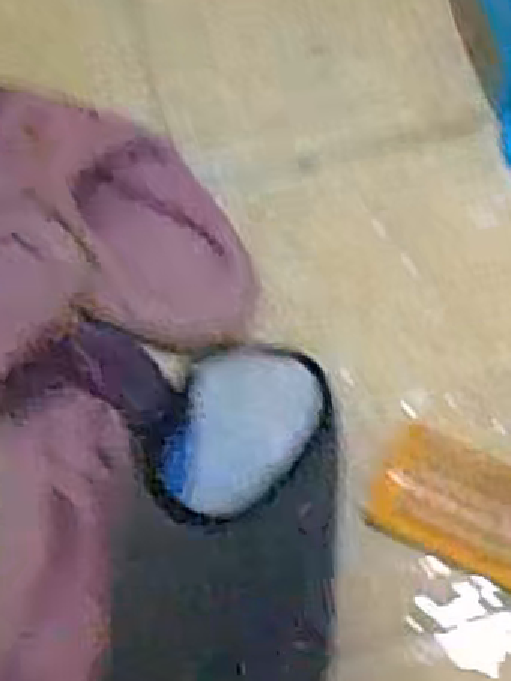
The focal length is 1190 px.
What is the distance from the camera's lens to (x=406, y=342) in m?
0.70

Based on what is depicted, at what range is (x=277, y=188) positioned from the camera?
0.75 metres

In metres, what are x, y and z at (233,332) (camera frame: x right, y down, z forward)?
(-0.012, -0.004, 0.700)

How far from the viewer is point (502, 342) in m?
0.70

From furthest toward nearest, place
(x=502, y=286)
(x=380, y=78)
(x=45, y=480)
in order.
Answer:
1. (x=380, y=78)
2. (x=502, y=286)
3. (x=45, y=480)

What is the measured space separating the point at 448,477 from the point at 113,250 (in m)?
0.23

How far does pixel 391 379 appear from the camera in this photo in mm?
692

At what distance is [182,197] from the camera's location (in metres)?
0.72

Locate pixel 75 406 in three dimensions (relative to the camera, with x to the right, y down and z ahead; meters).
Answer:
(-0.097, 0.036, 0.656)

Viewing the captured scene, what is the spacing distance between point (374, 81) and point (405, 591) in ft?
1.17

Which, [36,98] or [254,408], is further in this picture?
[36,98]

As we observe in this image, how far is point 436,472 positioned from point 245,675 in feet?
0.51

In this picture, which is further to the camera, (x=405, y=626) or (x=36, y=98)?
(x=36, y=98)

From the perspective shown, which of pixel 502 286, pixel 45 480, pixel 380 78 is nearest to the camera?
pixel 45 480

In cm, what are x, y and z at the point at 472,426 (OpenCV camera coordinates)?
(12.7, 5.0, 68.2)

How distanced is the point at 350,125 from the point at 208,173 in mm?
106

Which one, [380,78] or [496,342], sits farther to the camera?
[380,78]

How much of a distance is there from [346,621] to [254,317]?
0.18m

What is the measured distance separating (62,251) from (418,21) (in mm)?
319

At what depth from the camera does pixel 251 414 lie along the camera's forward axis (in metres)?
0.66

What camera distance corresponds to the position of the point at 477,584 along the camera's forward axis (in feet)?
2.14

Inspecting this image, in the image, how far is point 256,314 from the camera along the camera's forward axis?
0.70 meters

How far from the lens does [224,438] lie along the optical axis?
0.66 m
